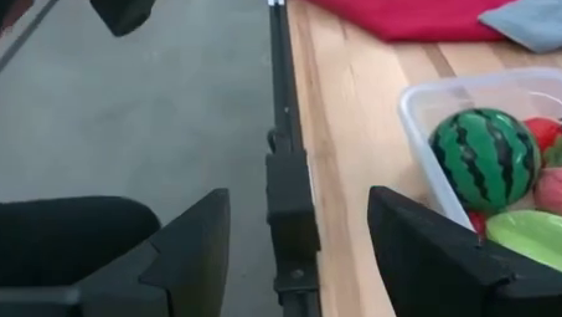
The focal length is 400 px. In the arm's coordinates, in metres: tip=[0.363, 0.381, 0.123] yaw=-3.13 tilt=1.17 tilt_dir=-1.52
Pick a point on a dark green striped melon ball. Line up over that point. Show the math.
Dark green striped melon ball: at (483, 158)
Going straight down, the gripper lands: below the picture
Gap right in the picture ≈ 0.100 m
Gap up in the picture ≈ 0.080 m
Picture right, in the arm's axes = (cos(yaw), sin(yaw)) = (cos(-3.13), sin(-3.13)) = (-1.000, -0.012)
Picture up, in the arm's axes = (-sin(yaw), cos(yaw)) = (0.012, -1.000)
Move = gap right × picture right + gap up × picture up = 0.100 × (-1.000, -0.012) + 0.080 × (0.012, -1.000) = (-0.099, -0.081) m
Target = tip + move = (0.363, 0.381) + (-0.099, -0.081) = (0.264, 0.300) m
Length of the move = √((-0.099)² + (-0.081)²) = 0.128 m
Lined up to begin with (within 0.02 m)? 0.128 ≥ 0.02, so no
